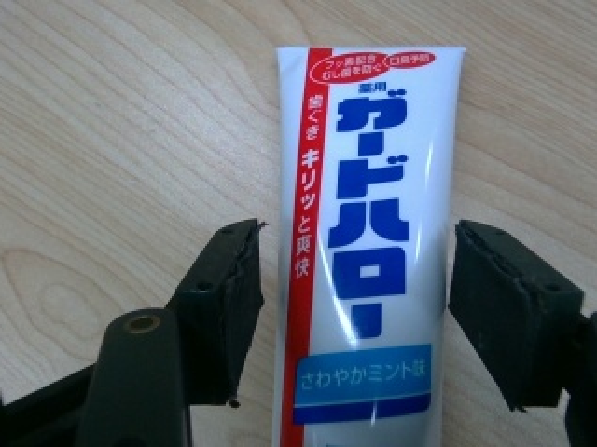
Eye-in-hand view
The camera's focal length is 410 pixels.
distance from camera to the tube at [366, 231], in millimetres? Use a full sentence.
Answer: The distance from the camera to the tube at [366, 231] is 100 millimeters.
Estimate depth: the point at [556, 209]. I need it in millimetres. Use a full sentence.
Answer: Measured from the camera, the point at [556, 209] is 124 millimeters away.
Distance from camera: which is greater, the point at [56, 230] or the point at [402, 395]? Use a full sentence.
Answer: Between the point at [56, 230] and the point at [402, 395], the object deeper in the scene is the point at [56, 230].
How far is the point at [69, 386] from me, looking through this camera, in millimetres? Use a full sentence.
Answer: From the viewpoint of this photo, the point at [69, 386] is 64 millimeters away.
